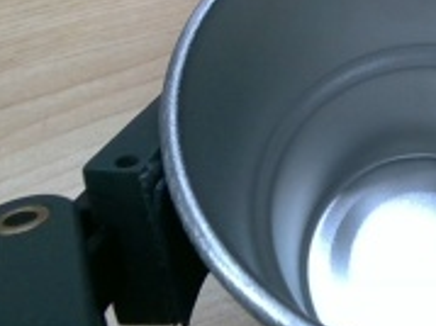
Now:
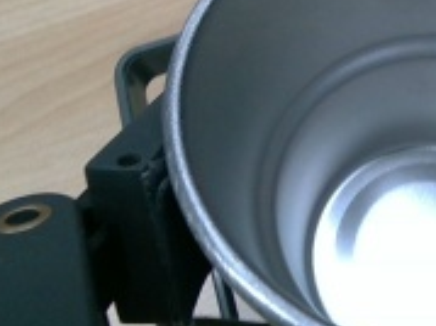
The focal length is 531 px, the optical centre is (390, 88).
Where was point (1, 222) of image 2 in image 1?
on the gripper
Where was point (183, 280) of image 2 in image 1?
on the gripper
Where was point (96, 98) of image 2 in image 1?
out of view
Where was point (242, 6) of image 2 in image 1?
on the gripper
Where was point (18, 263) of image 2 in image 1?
on the gripper
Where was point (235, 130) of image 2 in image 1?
on the gripper
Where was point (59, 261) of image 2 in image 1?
on the gripper
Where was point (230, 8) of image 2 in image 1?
on the gripper
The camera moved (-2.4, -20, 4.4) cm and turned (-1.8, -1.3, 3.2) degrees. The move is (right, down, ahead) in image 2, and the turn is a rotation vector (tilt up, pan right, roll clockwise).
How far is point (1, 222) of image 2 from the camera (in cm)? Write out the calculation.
Match in image 1: it moves with the camera, so can't triangulate
Depth by eye ~ 6.4 cm
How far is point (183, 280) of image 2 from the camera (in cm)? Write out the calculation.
Match in image 1: it moves with the camera, so can't triangulate
Depth by eye ~ 7.7 cm
